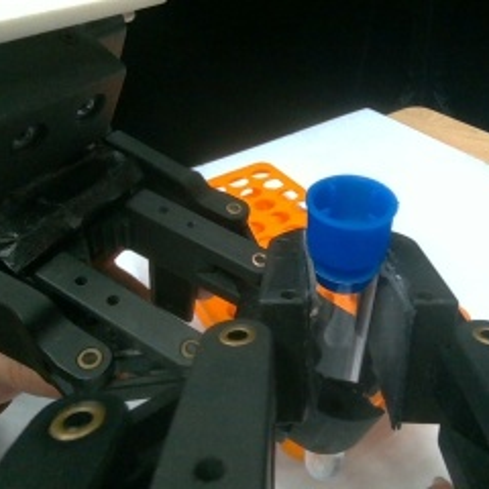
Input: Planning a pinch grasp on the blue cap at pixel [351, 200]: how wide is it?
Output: ~1.4 cm
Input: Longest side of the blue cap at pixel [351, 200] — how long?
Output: ~2.0 cm
